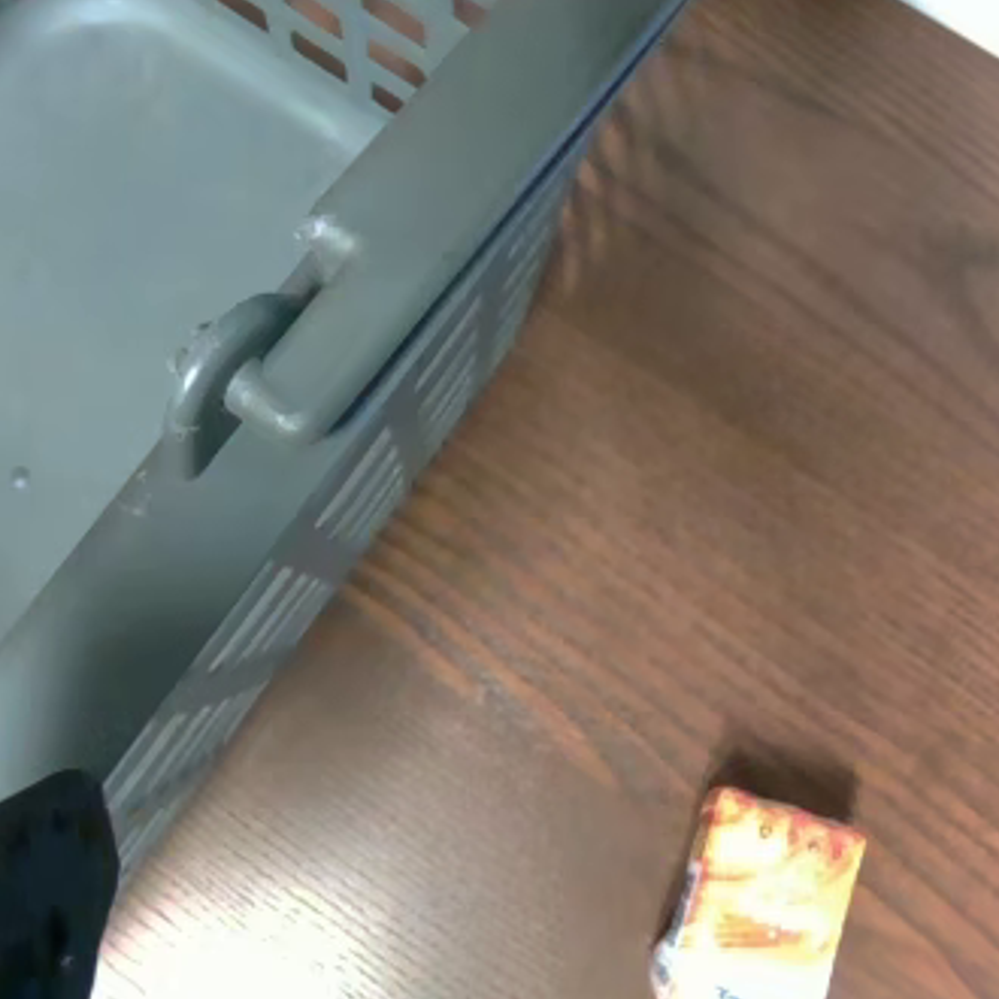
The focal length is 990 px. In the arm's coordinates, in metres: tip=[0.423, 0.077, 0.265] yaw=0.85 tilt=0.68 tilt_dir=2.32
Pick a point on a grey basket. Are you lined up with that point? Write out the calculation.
Grey basket: pixel (322, 270)
Going straight down, the gripper lands at: (502, 739)
Error right in the image ≈ -0.038 m
Error up in the image ≈ 0.084 m
Image right, in the arm's axes = (cos(yaw), sin(yaw)) = (cos(0.85), sin(0.85)) = (0.660, 0.751)
Image up, in the arm's axes = (-sin(yaw), cos(yaw)) = (-0.751, 0.660)
Move = error right × image right + error up × image up = -0.038 × (0.660, 0.751) + 0.084 × (-0.751, 0.660) = (-0.088, 0.027) m
New position = tip + move = (0.423, 0.077) + (-0.088, 0.027) = (0.335, 0.104) m
Distance to move = √((-0.088)² + 0.027²) = 0.092 m
Lined up (within 0.02 m)? 0.092 ≥ 0.02, so no
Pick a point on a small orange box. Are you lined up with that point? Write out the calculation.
Small orange box: pixel (761, 903)
Going straight down, the gripper lands at: (502, 739)
Error right in the image ≈ 0.086 m
Error up in the image ≈ -0.051 m
Image right, in the arm's axes = (cos(yaw), sin(yaw)) = (cos(0.85), sin(0.85)) = (0.660, 0.751)
Image up, in the arm's axes = (-sin(yaw), cos(yaw)) = (-0.751, 0.660)
Move = error right × image right + error up × image up = 0.086 × (0.660, 0.751) + (-0.051) × (-0.751, 0.660) = (0.095, 0.031) m
New position = tip + move = (0.423, 0.077) + (0.095, 0.031) = (0.518, 0.108) m
Distance to move = √(0.095² + 0.031²) = 0.100 m
Lined up (within 0.02 m)? 0.100 ≥ 0.02, so no
